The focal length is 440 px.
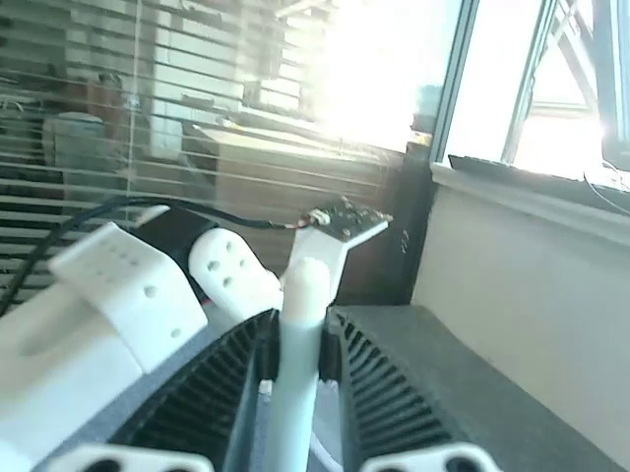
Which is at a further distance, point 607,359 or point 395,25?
point 395,25

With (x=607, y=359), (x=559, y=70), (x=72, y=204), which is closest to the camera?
(x=607, y=359)

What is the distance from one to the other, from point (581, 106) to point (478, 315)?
1.423 feet

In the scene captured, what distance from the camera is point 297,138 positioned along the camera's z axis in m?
0.73

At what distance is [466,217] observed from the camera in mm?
742

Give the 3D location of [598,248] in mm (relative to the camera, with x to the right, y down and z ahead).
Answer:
(326, 14, 534)

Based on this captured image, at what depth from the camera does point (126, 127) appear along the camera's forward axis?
2.059 ft

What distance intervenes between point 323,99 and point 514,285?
1.361 feet

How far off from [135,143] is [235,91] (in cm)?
16.4

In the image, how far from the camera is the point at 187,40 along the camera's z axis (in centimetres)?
63.1

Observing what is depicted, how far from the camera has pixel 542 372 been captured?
60.6 centimetres

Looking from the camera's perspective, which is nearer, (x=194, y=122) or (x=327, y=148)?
(x=194, y=122)

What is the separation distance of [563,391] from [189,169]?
1.990 ft

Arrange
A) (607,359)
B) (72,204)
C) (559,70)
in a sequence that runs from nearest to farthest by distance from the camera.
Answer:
(607,359), (72,204), (559,70)

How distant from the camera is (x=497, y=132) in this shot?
86.3 centimetres

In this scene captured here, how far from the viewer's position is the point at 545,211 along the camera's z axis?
558 mm

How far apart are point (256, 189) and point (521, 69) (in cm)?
55.3

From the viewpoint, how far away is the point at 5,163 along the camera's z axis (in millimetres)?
586

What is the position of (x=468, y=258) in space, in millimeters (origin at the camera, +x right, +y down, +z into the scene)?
(234, 36, 738)

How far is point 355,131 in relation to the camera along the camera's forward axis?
76.7cm

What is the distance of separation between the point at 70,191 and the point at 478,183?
0.59 metres

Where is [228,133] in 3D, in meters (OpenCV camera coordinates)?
(-0.151, -0.159, 0.683)
